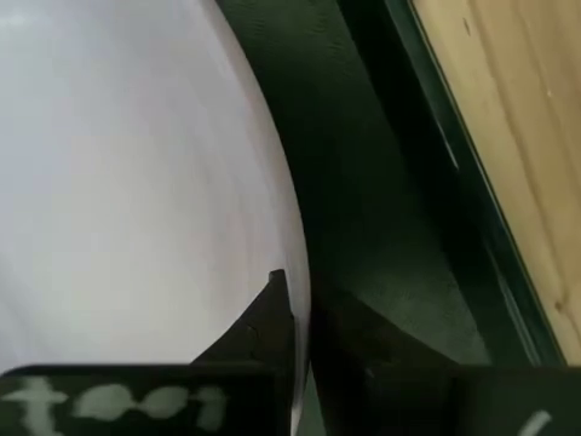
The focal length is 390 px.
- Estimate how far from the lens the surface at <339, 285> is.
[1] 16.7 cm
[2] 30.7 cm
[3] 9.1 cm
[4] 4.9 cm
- 1
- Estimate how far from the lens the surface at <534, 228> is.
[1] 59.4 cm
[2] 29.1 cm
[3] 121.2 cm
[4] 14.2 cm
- 4
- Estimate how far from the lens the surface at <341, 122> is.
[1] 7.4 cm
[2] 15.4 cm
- 2
